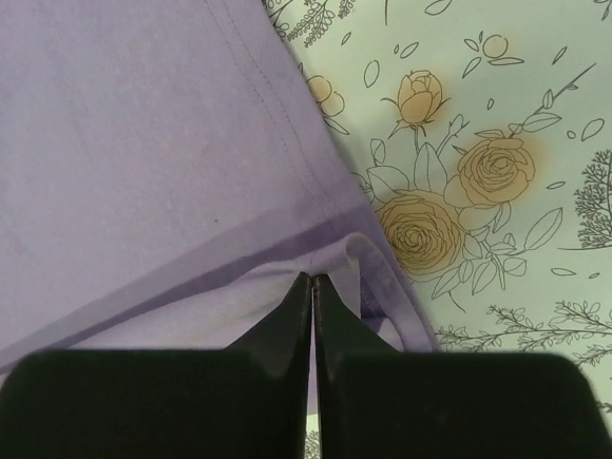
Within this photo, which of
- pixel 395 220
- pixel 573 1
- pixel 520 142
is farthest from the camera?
pixel 395 220

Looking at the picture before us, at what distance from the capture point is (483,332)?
0.602 feet

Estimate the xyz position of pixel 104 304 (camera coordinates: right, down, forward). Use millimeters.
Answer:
(-117, 44, 244)

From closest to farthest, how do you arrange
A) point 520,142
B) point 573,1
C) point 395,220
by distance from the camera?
point 573,1, point 520,142, point 395,220

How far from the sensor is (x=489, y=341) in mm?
185

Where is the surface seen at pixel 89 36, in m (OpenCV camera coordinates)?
(-0.092, -0.082, 0.175)

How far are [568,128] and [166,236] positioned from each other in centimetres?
18.0

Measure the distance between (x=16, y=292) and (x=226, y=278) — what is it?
152mm

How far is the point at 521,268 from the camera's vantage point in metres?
0.166

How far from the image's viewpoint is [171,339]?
23.0cm

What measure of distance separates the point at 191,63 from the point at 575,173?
153 millimetres

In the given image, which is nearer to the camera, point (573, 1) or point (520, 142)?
point (573, 1)

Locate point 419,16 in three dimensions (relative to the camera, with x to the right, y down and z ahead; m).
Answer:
(0.039, -0.073, 0.139)

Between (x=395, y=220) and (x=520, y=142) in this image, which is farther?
(x=395, y=220)

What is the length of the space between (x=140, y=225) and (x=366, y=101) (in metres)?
0.128

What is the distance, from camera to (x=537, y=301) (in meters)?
0.170

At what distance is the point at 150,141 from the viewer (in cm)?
18.9

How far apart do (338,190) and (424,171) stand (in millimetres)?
35

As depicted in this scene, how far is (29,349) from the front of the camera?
285 mm

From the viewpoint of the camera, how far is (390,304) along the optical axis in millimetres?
186

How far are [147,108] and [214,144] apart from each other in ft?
0.112

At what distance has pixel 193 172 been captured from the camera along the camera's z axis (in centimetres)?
18.9

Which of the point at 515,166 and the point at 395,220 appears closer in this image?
the point at 515,166
